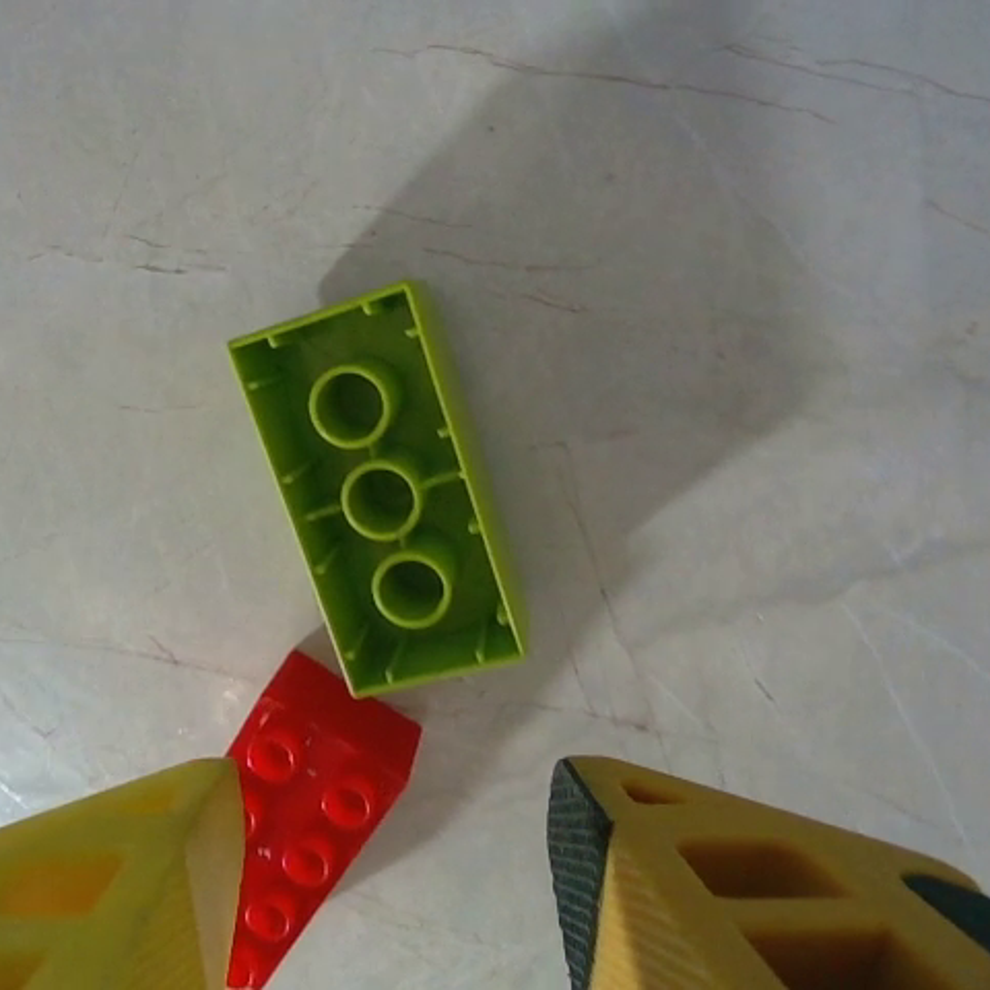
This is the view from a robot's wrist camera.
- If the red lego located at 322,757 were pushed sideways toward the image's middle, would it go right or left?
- right
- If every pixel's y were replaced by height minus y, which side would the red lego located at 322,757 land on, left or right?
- left
